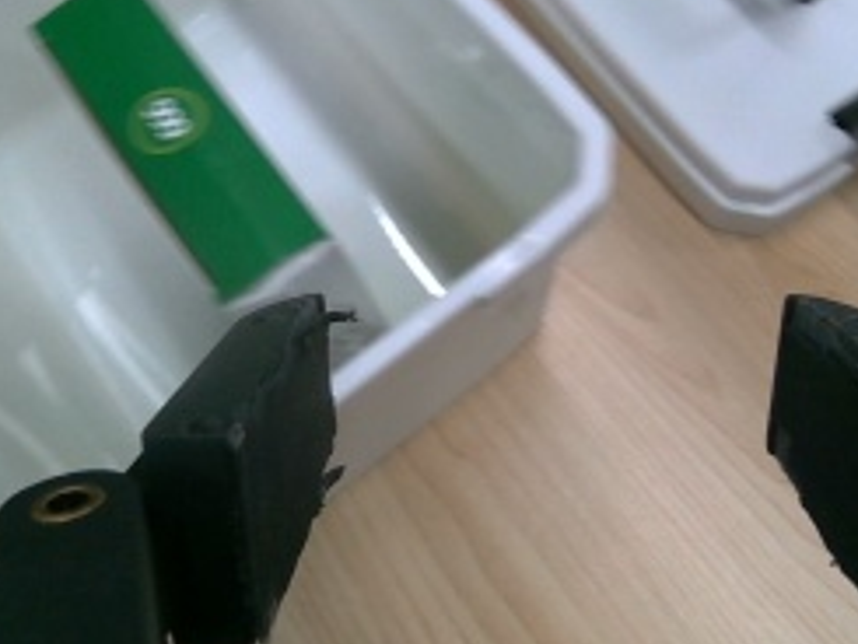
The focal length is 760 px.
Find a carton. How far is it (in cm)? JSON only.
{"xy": [176, 152], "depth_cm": 16.7}
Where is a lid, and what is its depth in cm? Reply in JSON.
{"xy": [803, 47], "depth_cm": 30.8}
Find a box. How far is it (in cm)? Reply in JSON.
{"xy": [523, 264], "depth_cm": 17.5}
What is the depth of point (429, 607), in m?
0.27
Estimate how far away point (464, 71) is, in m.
0.23
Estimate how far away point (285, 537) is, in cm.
8.1
